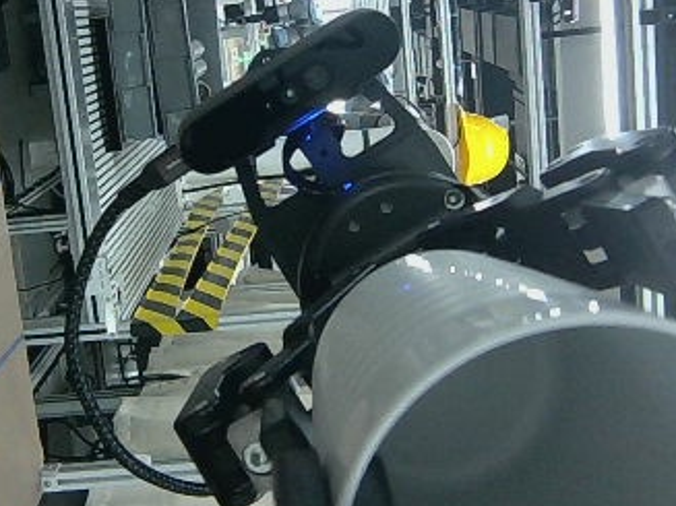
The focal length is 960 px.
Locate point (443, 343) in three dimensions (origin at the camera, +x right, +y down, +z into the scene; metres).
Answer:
(0.015, 0.013, 0.146)

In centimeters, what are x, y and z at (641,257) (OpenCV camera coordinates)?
(6.6, 0.1, 21.7)

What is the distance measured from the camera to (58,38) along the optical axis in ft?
5.983

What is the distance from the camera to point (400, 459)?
0.732 ft

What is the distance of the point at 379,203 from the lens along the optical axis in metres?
0.303

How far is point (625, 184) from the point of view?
0.770 ft

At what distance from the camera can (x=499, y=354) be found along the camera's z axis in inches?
8.79

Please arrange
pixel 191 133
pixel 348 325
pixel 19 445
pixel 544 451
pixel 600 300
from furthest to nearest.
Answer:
1. pixel 19 445
2. pixel 191 133
3. pixel 544 451
4. pixel 348 325
5. pixel 600 300

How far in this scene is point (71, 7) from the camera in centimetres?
186.3

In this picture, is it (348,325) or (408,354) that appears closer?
(408,354)

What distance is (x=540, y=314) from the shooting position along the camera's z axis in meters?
0.142

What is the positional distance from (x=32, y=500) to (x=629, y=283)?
1335 millimetres

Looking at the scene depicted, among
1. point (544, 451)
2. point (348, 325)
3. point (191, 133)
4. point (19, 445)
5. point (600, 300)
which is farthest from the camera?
point (19, 445)

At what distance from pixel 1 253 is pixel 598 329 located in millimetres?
1254

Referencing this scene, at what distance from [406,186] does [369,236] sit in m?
0.019

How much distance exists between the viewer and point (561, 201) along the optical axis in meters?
0.242

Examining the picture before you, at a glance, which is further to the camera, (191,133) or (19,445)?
(19,445)

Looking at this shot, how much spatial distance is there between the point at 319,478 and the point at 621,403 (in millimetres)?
75

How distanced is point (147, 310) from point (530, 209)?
2.055 metres

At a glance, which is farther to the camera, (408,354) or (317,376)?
(317,376)

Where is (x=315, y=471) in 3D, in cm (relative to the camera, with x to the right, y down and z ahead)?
(-0.4, 3.4, 15.3)

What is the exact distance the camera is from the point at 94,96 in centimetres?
198.7
